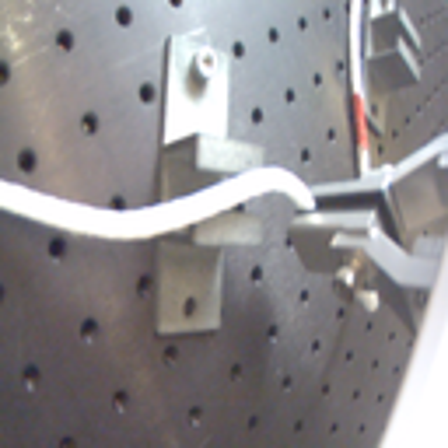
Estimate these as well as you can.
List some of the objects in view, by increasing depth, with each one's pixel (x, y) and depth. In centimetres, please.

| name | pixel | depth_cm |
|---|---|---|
| metal bracket | [197, 148] | 11.4 |
| metal screw | [204, 64] | 14.2 |
| metal bracket | [393, 43] | 21.1 |

